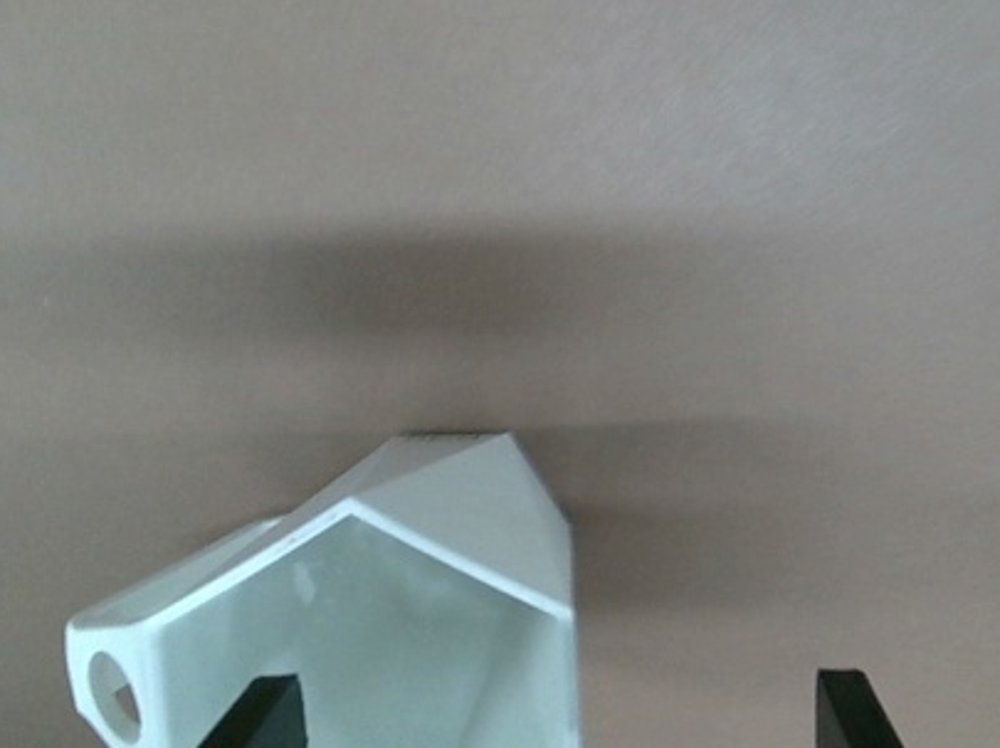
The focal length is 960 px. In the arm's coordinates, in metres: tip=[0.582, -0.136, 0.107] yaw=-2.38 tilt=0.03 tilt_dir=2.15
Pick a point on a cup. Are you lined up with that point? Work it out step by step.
Cup: pixel (361, 704)
Where the gripper would land: (578, 548)
Gap right in the image ~ -0.052 m
Gap up in the image ~ -0.034 m
Image right, in the arm's axes = (cos(yaw), sin(yaw)) = (cos(-2.38), sin(-2.38)) = (-0.724, -0.690)
Image up, in the arm's axes = (-sin(yaw), cos(yaw)) = (0.690, -0.724)
Move = gap right * image right + gap up * image up = -0.052 * (-0.724, -0.690) + (-0.034) * (0.690, -0.724) = (0.014, 0.060) m
New position = tip + move = (0.582, -0.136) + (0.014, 0.060) = (0.596, -0.076) m
Length of the move = sqrt(0.014**2 + 0.060**2) = 0.062 m
Lined up (within 0.02 m)? 0.062 >= 0.02, so no
